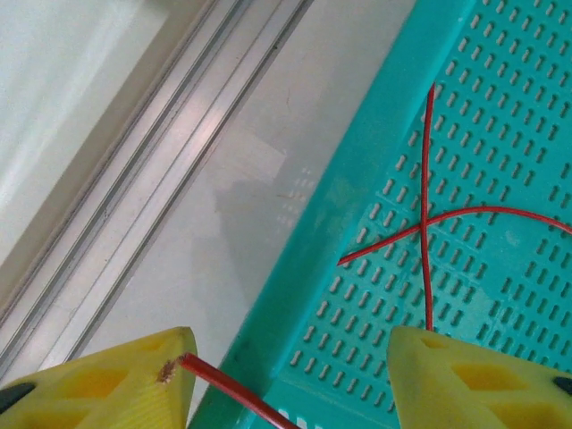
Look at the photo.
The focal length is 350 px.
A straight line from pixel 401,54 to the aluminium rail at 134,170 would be 0.151 m long.
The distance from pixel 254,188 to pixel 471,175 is 0.122 m.
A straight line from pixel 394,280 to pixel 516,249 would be 0.075 m long.
